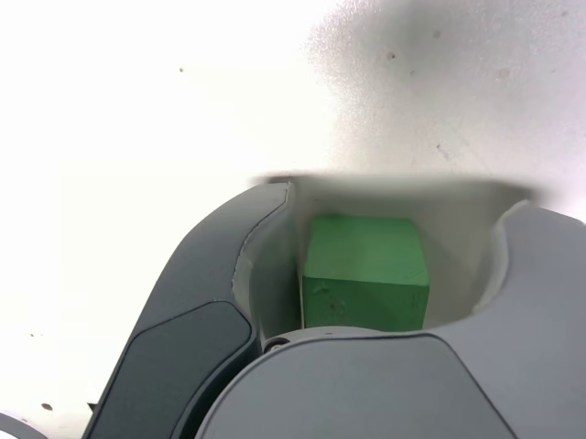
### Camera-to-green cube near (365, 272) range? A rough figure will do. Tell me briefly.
Approximately 114 mm.

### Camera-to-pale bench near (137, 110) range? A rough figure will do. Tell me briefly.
Approximately 137 mm.

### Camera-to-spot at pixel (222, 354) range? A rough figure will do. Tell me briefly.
Approximately 65 mm.

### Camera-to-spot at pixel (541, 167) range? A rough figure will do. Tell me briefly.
Approximately 123 mm.

